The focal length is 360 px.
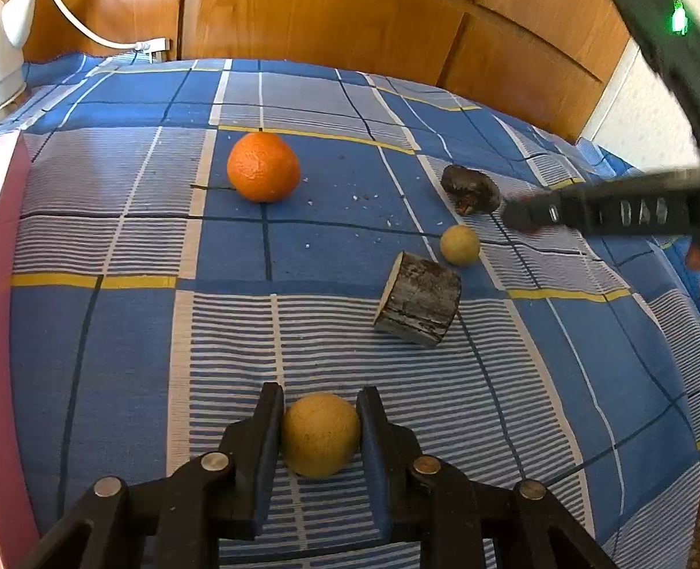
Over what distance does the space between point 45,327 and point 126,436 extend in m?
0.060

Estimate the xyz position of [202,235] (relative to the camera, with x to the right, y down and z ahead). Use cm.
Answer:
(-7.1, -2.5, 16.2)

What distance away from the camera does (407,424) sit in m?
0.126

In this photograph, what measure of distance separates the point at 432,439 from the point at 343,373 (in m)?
0.044

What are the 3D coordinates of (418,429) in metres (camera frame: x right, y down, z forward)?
(0.027, 0.055, 0.126)

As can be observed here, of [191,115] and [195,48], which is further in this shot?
[195,48]

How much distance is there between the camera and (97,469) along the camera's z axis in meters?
0.080

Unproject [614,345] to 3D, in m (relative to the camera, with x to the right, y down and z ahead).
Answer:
(0.194, 0.040, 0.202)

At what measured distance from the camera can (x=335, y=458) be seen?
9.7cm

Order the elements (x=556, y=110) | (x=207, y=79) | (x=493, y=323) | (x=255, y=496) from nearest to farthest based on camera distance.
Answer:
1. (x=255, y=496)
2. (x=493, y=323)
3. (x=207, y=79)
4. (x=556, y=110)

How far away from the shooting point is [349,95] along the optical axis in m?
0.343

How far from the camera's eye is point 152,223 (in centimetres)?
15.7

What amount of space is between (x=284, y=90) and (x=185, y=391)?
1.018ft

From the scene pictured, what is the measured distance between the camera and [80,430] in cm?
8.5

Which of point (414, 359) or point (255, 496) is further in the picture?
point (414, 359)

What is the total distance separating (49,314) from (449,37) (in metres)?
0.569

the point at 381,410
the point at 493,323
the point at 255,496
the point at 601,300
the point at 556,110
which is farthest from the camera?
the point at 556,110

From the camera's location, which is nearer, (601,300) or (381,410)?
(381,410)

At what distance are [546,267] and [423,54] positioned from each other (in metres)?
0.389

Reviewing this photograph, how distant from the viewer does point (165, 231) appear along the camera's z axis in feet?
0.512

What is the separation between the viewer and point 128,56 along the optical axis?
1.036 ft

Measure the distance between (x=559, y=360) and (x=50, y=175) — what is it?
12.95 inches

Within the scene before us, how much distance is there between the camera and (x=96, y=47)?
0.298 m
